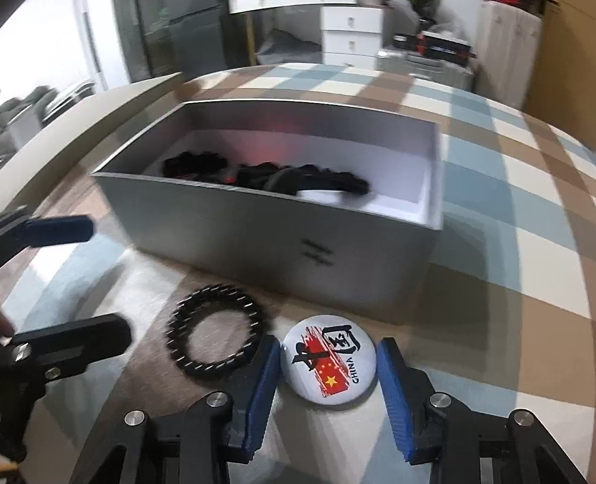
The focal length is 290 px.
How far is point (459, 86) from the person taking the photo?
1038mm

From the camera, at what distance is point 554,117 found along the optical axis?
1265 millimetres

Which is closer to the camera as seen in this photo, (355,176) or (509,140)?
(355,176)

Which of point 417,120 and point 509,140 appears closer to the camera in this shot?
point 417,120

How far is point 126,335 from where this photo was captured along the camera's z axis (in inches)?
3.67

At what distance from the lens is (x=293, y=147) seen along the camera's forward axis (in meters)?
0.195

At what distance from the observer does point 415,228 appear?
8.4cm

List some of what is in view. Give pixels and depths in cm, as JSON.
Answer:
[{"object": "badge", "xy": [329, 373], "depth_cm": 10.9}]

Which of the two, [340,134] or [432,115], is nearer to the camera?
[340,134]

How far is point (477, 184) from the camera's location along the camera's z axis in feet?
0.666

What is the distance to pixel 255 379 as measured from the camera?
85 mm

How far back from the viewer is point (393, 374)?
3.36 inches

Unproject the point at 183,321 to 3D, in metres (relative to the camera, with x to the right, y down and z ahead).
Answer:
(-0.061, 0.040, 0.138)

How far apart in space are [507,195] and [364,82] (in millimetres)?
302

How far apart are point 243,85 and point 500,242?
16.98 inches

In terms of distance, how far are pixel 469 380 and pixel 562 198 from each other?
0.751 ft

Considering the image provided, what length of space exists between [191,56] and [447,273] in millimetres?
2276

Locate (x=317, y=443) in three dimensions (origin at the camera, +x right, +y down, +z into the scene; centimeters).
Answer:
(0.6, 8.1, 9.6)
